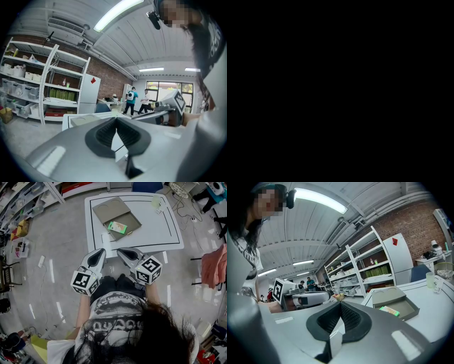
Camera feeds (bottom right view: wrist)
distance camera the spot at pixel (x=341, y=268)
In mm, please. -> ~2496 millimetres
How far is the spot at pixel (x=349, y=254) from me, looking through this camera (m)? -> ~1.732 metres
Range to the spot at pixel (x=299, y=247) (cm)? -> ~186.9 centimetres
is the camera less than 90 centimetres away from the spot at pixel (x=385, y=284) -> no
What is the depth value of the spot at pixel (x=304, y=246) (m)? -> ~2.015 metres
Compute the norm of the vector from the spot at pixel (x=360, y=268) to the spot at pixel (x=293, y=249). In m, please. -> ~3.082 metres
